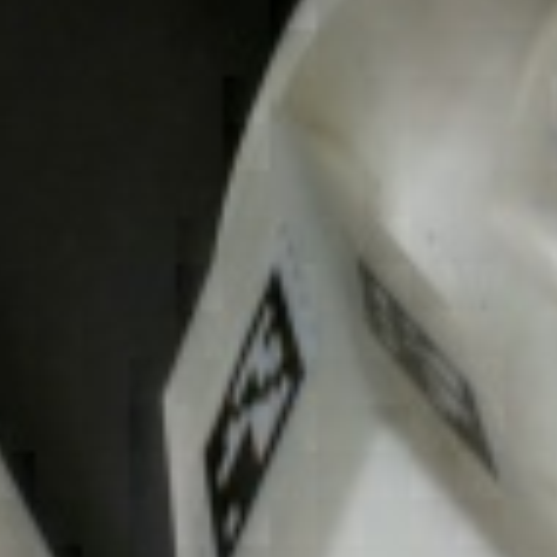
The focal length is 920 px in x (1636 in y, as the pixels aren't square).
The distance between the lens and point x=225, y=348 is 5.5 inches.
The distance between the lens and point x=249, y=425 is 4.9 inches.
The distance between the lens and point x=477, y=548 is 3.8 inches.
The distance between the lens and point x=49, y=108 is 7.8 inches.
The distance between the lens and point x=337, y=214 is 5.4 inches.
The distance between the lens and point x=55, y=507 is 8.3 inches.
